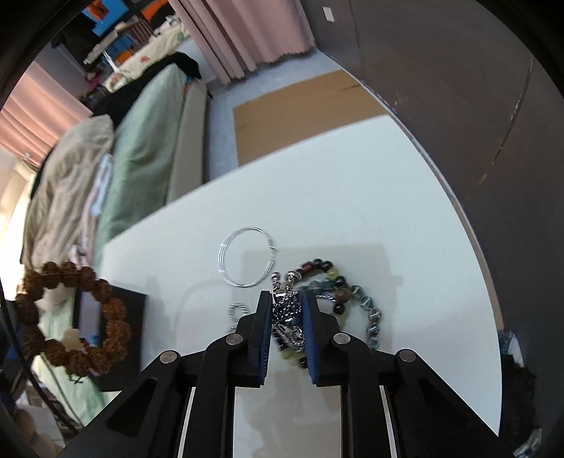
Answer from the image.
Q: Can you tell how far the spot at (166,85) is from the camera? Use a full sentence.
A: The spot at (166,85) has a depth from the camera of 61.4 centimetres.
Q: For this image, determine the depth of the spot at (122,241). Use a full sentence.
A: The camera is separated from the spot at (122,241) by 25.0 centimetres.
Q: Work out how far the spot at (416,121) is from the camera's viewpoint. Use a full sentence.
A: The camera sees the spot at (416,121) at a depth of 56.4 centimetres.
